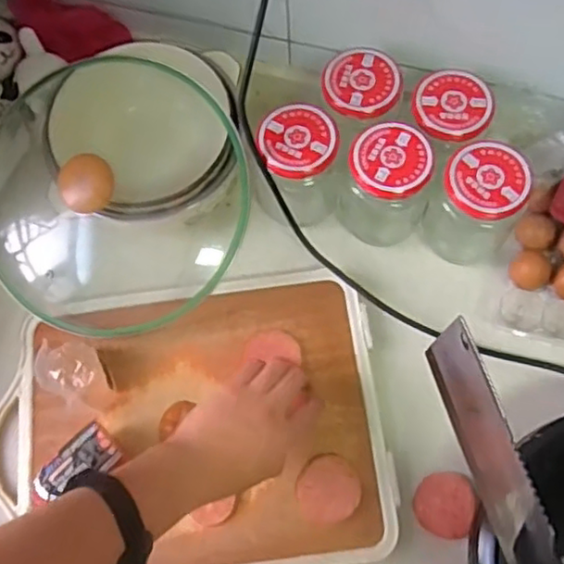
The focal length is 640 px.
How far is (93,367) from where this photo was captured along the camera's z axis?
0.649 meters

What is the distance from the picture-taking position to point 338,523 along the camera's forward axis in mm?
634

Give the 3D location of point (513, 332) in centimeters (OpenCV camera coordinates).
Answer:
(24.8, 5.5, 68.6)

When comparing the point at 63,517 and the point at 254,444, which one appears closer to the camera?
the point at 63,517

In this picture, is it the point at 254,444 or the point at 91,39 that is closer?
the point at 254,444

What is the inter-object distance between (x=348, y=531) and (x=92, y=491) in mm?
293

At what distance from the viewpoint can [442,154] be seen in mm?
694

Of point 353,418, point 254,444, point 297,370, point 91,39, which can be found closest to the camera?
point 254,444

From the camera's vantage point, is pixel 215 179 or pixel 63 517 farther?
pixel 215 179

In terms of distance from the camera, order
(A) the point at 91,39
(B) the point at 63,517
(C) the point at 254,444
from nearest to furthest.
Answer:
1. (B) the point at 63,517
2. (C) the point at 254,444
3. (A) the point at 91,39

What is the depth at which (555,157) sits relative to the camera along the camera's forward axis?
0.690m

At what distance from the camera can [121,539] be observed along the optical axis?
17.59 inches

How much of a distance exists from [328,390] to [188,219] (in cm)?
24.2

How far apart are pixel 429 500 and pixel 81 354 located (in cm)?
38.3

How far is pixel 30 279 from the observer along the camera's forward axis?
0.795 m

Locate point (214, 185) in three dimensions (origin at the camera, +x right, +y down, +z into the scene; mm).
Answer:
(-73, -104, 695)

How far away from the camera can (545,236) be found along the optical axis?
28.19 inches

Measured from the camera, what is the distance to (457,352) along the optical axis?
0.439 meters

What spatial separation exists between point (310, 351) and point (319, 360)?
14 millimetres

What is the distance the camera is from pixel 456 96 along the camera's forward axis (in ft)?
2.208

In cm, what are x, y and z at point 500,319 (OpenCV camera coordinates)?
(24.5, 4.2, 71.8)

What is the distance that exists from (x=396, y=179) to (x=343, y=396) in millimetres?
232

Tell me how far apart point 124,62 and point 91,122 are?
0.080m
